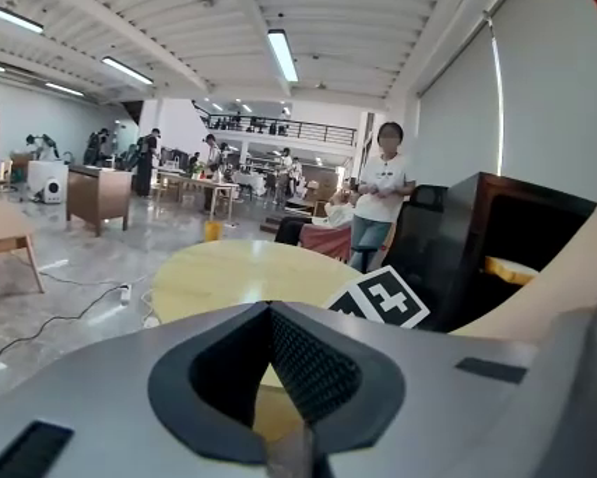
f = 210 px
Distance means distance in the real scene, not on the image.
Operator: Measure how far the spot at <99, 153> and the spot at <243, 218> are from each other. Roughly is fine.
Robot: approximately 3.6 meters
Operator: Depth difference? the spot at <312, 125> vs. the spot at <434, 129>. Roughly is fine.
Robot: approximately 2.0 meters
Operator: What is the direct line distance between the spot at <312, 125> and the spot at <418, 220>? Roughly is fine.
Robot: approximately 3.5 meters
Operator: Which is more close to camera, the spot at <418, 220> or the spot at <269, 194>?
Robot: the spot at <418, 220>
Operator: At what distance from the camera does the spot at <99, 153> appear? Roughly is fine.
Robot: approximately 3.1 meters
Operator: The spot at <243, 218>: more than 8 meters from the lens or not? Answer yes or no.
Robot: no
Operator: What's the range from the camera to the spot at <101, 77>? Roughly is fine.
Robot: approximately 2.5 meters
